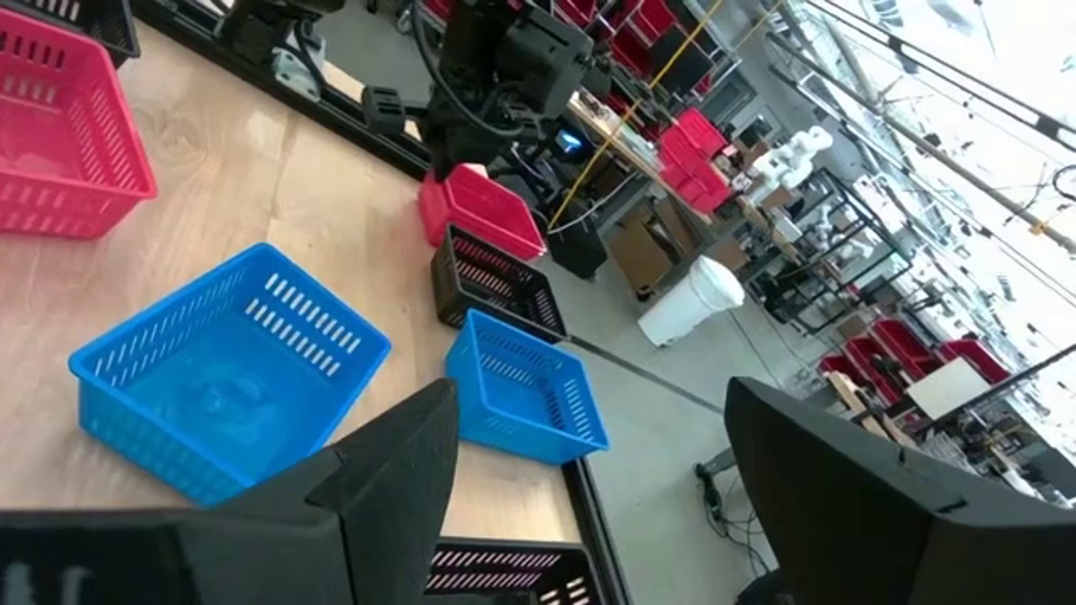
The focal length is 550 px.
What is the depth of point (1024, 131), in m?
3.629
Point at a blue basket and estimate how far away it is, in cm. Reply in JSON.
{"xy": [227, 370], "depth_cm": 34.7}
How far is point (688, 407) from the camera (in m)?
3.152
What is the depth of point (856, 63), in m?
4.465
